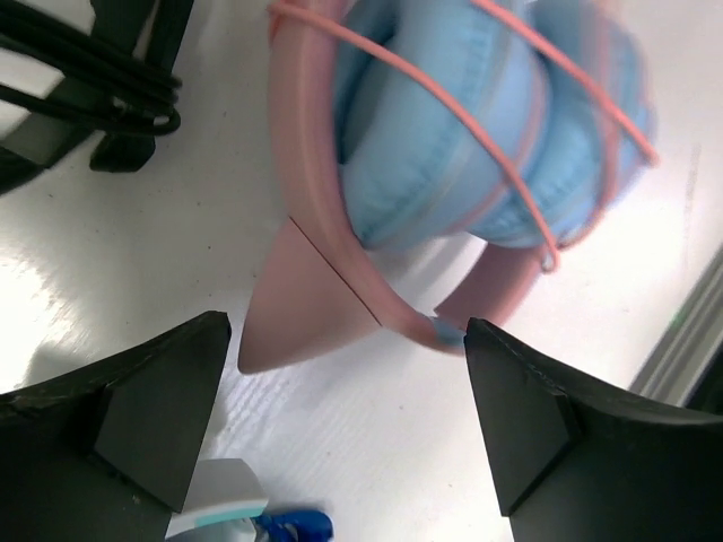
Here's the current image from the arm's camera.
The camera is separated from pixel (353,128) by 12 centimeters.
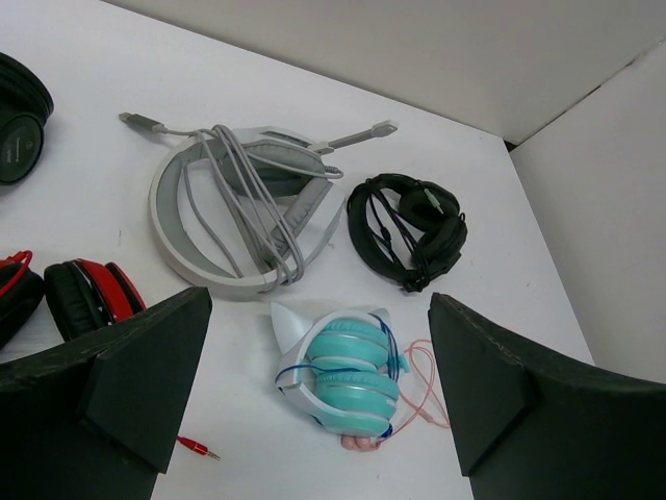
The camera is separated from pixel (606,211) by 80 centimeters.
